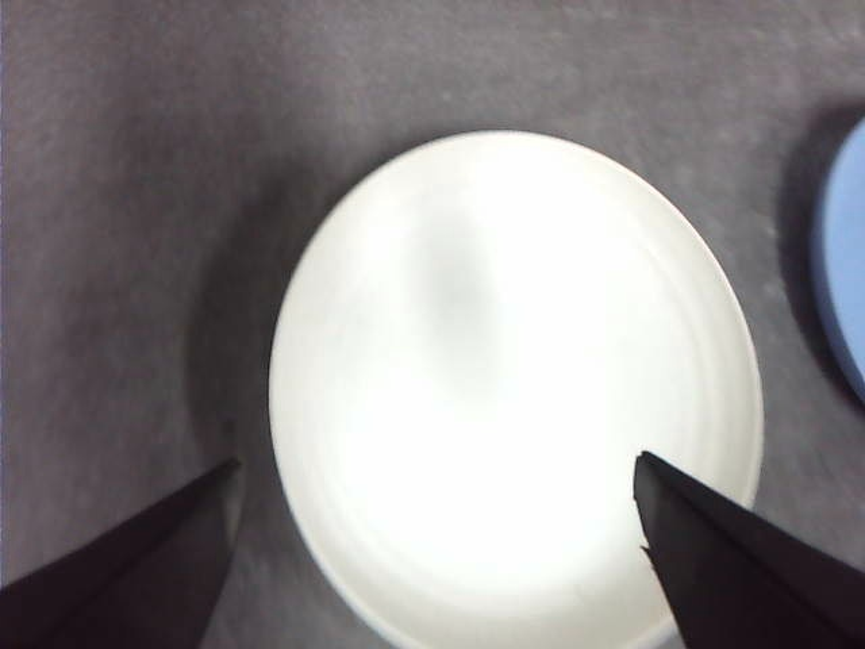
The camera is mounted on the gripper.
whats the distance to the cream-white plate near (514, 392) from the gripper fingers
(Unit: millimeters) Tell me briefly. Roughly 140 millimetres.
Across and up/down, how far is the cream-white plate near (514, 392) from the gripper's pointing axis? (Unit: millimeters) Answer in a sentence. Move 29 millimetres to the right and 47 millimetres down.
